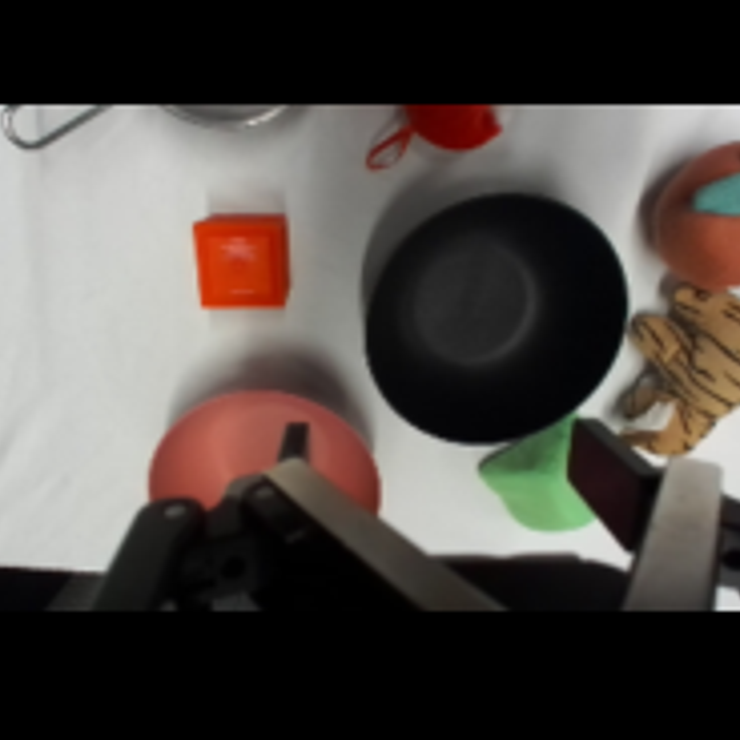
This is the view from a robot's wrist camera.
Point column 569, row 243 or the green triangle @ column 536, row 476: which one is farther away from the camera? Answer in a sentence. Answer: The green triangle @ column 536, row 476 is deeper.
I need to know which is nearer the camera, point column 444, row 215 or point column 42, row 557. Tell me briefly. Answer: Looks like point column 444, row 215.
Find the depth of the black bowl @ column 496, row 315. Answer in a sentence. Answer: I'd say 15.4 inches.
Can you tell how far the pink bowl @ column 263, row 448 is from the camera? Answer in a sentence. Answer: It's roughly 16.5 inches from the lens.
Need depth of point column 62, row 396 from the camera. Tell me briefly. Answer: About 15.3 inches from the camera.
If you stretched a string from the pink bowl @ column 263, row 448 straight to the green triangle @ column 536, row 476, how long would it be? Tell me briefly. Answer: 9.0 inches or so.
